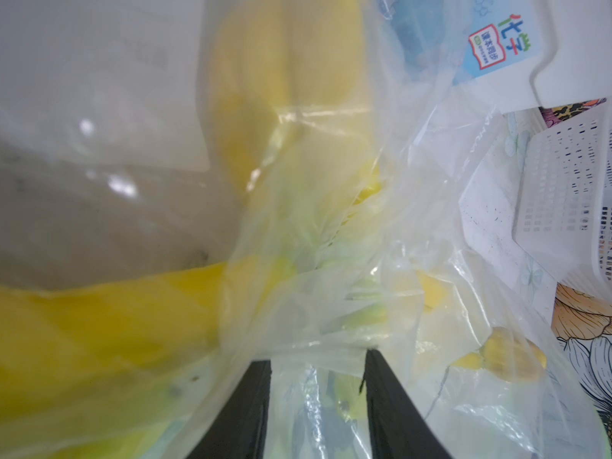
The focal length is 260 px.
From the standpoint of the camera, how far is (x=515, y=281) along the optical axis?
0.426 metres

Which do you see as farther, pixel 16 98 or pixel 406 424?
pixel 16 98

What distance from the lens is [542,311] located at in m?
0.514

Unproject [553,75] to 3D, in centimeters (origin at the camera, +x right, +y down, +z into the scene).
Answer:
(17.0, -9.9, 16.3)

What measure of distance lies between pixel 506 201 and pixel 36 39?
527 millimetres

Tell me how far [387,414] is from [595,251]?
16.62 inches

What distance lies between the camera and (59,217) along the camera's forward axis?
0.128 meters

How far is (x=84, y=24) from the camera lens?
0.127m

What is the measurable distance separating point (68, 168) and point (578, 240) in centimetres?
51.3

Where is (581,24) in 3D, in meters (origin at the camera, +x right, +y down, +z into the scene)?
(0.158, -0.110, 0.135)

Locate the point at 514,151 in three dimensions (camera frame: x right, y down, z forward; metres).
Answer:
(0.354, -0.124, 0.411)

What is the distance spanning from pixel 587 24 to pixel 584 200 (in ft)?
0.976

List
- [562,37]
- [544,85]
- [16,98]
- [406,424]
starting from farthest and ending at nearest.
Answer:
[544,85], [562,37], [16,98], [406,424]

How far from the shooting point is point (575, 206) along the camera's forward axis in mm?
334

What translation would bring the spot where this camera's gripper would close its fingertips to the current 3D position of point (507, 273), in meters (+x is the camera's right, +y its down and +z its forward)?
(0.327, 0.020, 0.311)

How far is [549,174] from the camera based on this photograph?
1.249ft

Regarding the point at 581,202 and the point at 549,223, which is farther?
the point at 549,223

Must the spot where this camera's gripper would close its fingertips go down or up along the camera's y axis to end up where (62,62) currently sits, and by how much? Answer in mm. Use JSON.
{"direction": "up", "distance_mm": 121}

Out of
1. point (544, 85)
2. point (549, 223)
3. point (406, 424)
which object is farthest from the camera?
point (549, 223)

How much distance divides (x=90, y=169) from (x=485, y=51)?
257mm

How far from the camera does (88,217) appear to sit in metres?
0.133

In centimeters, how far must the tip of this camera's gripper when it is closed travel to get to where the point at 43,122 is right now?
15.8

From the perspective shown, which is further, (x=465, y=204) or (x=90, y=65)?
(x=465, y=204)

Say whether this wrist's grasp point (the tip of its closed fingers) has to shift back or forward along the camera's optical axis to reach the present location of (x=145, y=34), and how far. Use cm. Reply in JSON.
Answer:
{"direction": "forward", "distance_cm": 4.3}

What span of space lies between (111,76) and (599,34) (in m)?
0.268

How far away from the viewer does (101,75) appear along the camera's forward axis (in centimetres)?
13.2

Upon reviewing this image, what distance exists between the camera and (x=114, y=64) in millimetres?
134
